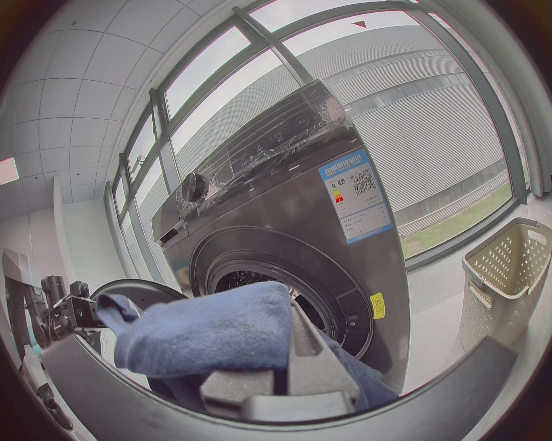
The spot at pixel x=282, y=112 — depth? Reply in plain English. The camera sees the spot at pixel x=282, y=112 at a depth of 19.6 centimeters.
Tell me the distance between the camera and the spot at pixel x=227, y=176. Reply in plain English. Relative to the camera, the spot at pixel x=227, y=176 sits at a depth of 24.7 centimeters.
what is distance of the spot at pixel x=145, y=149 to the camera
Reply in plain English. Measured from the camera, the spot at pixel x=145, y=149 is 155.1 centimeters away.
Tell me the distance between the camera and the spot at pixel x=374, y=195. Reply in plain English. As far as I can tell, the spot at pixel x=374, y=195 is 17.2 centimeters from the camera.
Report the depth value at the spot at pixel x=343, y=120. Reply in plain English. The camera is separated from the spot at pixel x=343, y=120 by 16.1 centimeters.
